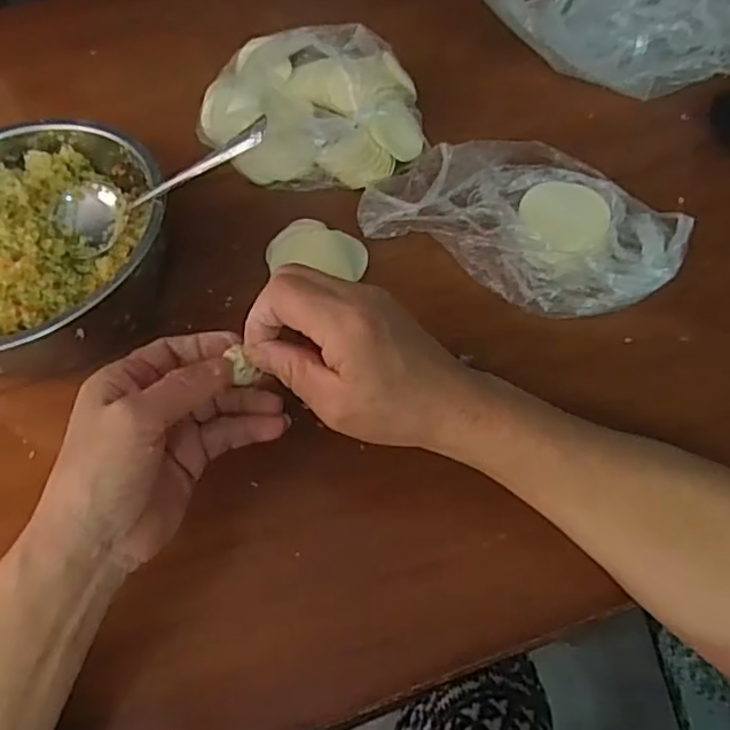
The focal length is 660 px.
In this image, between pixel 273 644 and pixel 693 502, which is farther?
pixel 273 644

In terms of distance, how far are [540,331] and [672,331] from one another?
0.273ft

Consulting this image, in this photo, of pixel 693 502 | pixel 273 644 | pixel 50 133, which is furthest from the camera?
pixel 50 133

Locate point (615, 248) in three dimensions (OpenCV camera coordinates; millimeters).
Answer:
(170, -79, 446)

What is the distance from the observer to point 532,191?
0.463m

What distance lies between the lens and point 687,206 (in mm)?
499

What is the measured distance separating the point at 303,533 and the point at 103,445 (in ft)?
0.404

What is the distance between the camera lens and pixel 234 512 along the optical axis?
0.380 m

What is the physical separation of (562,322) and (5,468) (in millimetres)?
368

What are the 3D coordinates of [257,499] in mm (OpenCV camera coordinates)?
(-61, 76, 383)

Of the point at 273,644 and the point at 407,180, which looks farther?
the point at 407,180

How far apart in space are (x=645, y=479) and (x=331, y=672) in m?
0.181

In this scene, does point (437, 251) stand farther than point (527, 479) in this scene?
Yes

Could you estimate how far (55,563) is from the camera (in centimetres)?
29.0

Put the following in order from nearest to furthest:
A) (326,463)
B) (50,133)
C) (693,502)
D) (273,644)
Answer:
(693,502)
(273,644)
(326,463)
(50,133)

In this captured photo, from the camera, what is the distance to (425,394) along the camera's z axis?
0.320 metres

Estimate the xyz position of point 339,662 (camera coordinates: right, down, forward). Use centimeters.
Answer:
(-1.3, 15.0, 34.5)

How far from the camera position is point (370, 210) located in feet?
1.496

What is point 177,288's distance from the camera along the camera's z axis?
0.463m

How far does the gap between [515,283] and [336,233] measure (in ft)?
0.430

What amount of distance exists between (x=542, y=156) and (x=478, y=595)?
302 millimetres

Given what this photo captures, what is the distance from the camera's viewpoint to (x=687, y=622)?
1.018 ft

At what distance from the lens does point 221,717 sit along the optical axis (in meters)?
0.329
